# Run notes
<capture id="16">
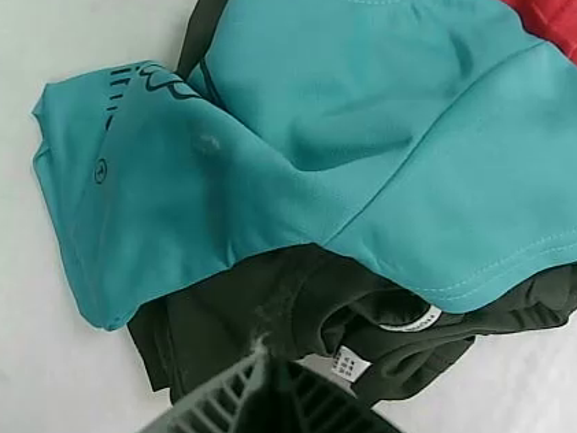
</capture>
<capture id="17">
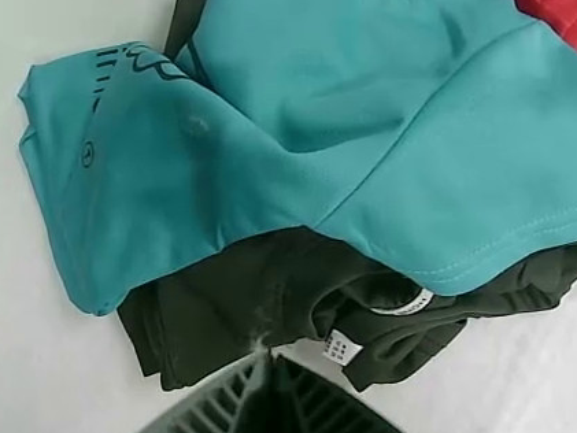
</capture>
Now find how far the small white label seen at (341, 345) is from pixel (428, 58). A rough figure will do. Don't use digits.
twelve centimetres

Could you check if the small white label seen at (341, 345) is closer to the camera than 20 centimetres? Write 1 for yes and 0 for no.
0

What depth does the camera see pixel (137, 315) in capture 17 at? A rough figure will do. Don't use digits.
thirty centimetres

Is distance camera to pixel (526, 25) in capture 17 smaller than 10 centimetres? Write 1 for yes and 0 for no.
0

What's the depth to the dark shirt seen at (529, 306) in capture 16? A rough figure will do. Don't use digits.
twenty-five centimetres

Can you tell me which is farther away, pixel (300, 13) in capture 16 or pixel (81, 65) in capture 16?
pixel (81, 65) in capture 16

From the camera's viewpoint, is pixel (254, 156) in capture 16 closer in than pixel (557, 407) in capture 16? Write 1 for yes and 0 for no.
1

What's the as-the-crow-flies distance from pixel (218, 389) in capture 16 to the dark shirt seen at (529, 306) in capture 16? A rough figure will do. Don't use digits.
eighteen centimetres

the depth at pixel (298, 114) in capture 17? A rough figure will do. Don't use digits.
twenty-four centimetres

